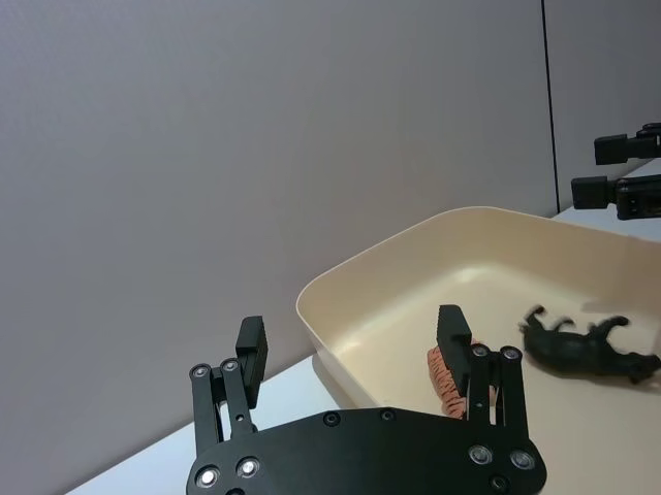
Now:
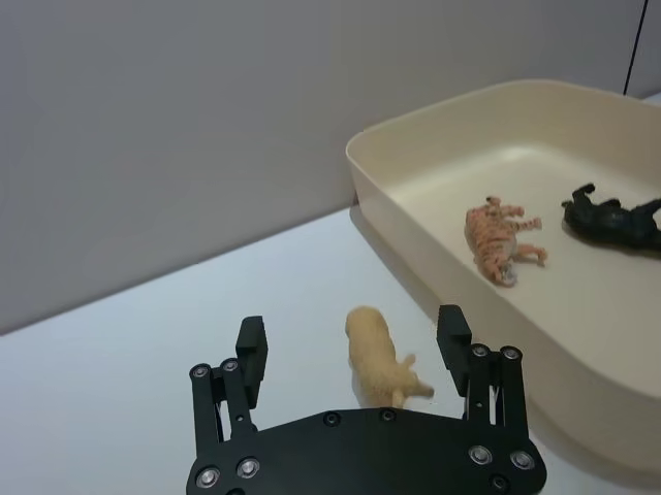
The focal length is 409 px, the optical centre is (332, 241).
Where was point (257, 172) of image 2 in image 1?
[208, 338]
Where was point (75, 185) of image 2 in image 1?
[6, 388]
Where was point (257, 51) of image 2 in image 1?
[195, 226]
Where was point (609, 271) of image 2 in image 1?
[582, 406]
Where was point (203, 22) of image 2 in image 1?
[138, 210]
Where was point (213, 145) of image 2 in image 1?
[158, 321]
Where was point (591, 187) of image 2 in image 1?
[540, 307]
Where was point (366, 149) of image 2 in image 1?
[318, 296]
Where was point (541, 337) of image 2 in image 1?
out of view
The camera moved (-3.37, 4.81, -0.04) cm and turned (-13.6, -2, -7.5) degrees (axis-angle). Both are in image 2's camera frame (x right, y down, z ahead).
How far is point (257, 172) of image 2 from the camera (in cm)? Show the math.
In image 1: (208, 338)
Lens distortion: small
Without the rotation = (208, 338) rotated by (13.6, 2, 7.5) degrees = (221, 224)
Shift in y = 224 - 172 = 52 px
Pixels from centre = 224 - 241 = -17 px
Depth = (focal length · move down - pixels from centre · move ahead) / shift = (409 · 4.81 - (-17) · (-0.04)) / 52 = (1967.29 - 0.68) / 52 = 1966.61 / 52 = 37.8 cm
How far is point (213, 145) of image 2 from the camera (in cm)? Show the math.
In image 1: (158, 321)
Lens distortion: small
Without the rotation = (158, 321) rotated by (13.6, 2, 7.5) degrees = (174, 201)
Shift in y = 201 - 145 = 56 px
Pixels from centre = 201 - 241 = -40 px
Depth = (focal length · move down - pixels from centre · move ahead) / shift = (409 · 4.81 - (-40) · (-0.04)) / 56 = (1967.29 - 1.6) / 56 = 1965.69 / 56 = 35.1 cm
